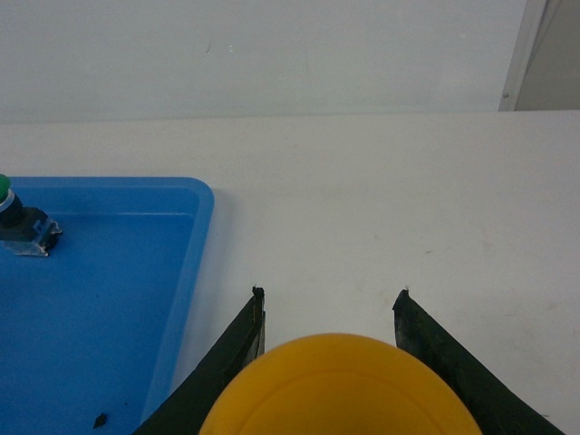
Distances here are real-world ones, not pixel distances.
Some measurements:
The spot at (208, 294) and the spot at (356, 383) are 254 mm apart.
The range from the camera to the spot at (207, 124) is 453 mm.
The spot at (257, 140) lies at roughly 427 mm from the camera.
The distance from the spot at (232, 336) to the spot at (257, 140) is 371 mm.
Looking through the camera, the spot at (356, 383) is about 62 mm away.
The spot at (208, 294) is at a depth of 301 mm.
